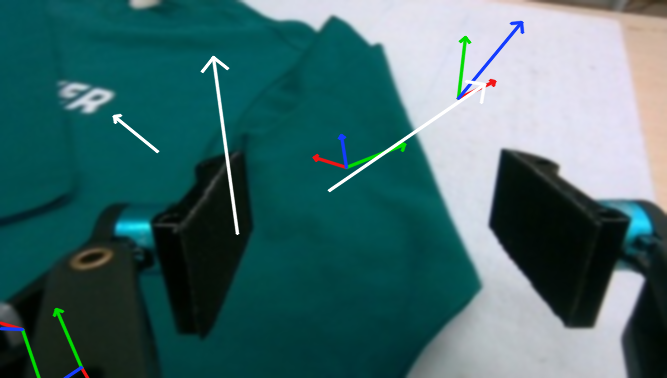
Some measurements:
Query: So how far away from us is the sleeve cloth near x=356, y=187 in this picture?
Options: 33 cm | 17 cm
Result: 17 cm
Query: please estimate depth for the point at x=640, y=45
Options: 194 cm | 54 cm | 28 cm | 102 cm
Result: 28 cm
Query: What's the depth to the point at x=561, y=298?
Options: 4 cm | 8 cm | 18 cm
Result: 8 cm
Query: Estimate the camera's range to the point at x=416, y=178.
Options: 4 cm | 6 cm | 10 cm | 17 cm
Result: 17 cm
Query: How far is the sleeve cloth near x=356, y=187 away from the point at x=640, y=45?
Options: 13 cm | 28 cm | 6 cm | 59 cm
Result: 28 cm
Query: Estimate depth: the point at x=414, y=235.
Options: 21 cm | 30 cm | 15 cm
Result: 15 cm
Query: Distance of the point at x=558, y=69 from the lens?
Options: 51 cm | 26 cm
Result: 26 cm
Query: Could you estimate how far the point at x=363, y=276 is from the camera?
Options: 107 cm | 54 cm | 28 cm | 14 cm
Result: 14 cm
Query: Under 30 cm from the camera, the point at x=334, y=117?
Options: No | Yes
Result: Yes
